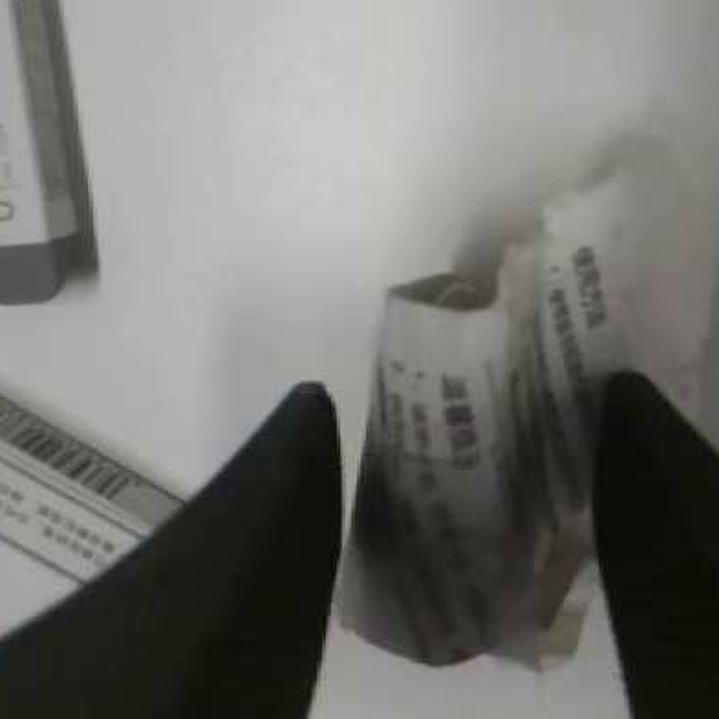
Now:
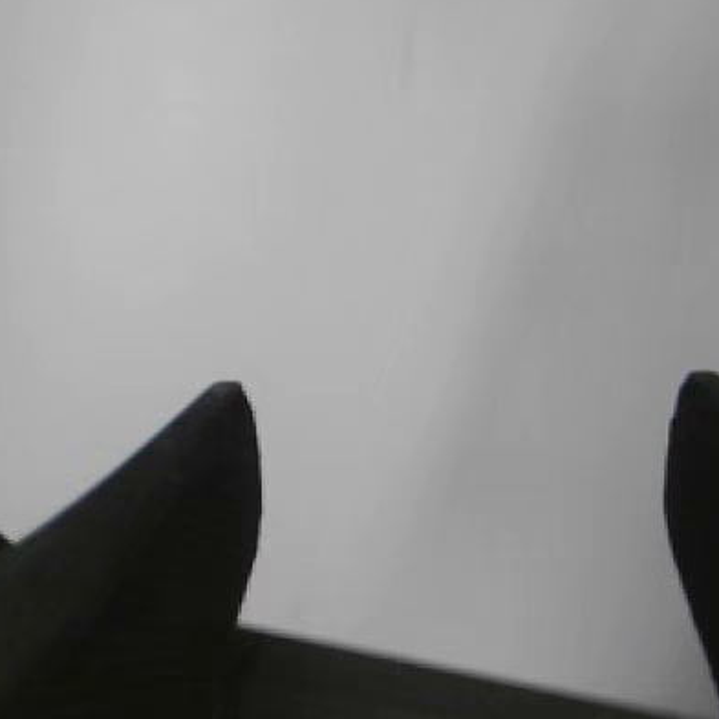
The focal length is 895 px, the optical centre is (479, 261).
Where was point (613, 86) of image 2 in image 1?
out of view
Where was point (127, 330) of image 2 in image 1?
out of view
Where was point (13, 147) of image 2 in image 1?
out of view
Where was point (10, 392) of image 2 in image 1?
out of view
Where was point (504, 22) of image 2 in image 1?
out of view
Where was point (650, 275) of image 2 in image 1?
out of view
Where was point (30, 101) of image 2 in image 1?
out of view
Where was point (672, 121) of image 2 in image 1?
out of view
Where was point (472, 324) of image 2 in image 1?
out of view
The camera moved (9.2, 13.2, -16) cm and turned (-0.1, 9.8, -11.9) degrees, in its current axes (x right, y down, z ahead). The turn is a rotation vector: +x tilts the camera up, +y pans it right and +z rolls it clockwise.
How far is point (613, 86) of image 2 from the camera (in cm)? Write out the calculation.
Match in image 1: out of view, so can't triangulate
Depth by eye ≈ 32.3 cm
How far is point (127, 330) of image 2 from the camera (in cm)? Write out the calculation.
Match in image 1: out of view, so can't triangulate
Depth by eye ≈ 32.6 cm
